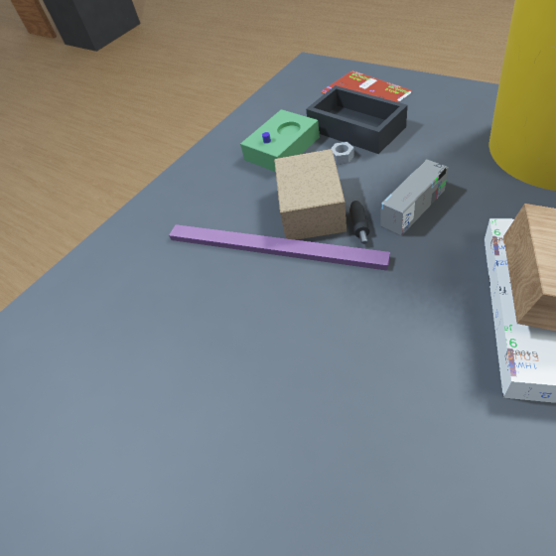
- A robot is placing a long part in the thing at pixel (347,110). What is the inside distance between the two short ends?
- 7.5 centimeters
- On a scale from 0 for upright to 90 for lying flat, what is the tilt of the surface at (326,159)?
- 90°
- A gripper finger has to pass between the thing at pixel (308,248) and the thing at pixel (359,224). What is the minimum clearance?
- 0.6 centimeters
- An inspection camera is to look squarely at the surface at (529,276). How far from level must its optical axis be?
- 12°
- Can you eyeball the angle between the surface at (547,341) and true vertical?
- 90°
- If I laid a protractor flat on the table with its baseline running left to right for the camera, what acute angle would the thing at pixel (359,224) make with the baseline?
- 87°
